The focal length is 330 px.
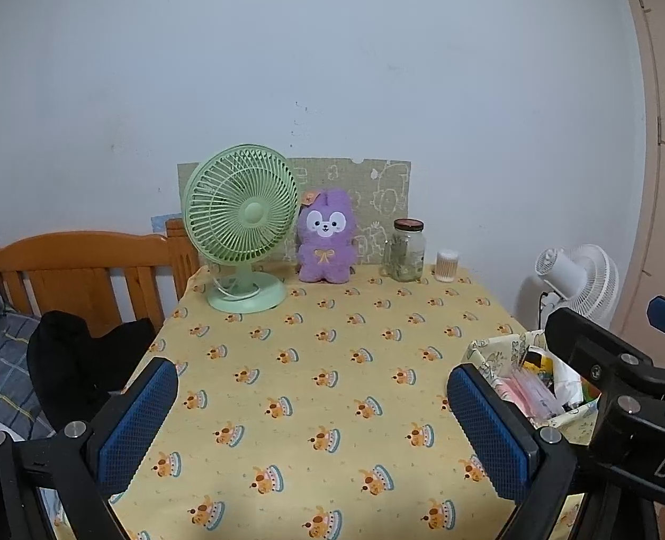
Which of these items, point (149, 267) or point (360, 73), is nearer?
point (360, 73)

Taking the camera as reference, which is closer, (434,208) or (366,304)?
(366,304)

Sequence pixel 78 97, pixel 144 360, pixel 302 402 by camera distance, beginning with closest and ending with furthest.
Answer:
pixel 302 402 < pixel 144 360 < pixel 78 97

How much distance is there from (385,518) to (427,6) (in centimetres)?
101.8

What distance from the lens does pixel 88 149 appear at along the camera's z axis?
66.9 centimetres

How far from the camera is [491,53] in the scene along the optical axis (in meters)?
0.67

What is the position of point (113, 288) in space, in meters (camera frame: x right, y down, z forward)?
(-0.660, 0.058, 0.825)

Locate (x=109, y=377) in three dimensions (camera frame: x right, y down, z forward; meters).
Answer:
(-0.598, 0.296, 0.700)

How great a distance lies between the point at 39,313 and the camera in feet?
2.70

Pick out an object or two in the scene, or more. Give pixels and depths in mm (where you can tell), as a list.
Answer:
- cotton-swab tub (446,265): 774 mm
- glass jar (407,249)
- purple plush bunny (325,236): 740 mm
- green desk fan (243,226): 524 mm
- yellow-clothed table (307,374): 468 mm

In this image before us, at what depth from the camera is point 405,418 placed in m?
0.39

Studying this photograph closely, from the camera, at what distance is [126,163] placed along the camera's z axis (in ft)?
2.31

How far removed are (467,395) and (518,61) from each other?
100.0 centimetres

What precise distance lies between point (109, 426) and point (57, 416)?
81.1 centimetres

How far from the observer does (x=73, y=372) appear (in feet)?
1.96

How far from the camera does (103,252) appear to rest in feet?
2.50

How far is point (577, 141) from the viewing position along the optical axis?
777 millimetres

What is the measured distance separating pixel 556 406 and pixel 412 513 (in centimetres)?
19.9
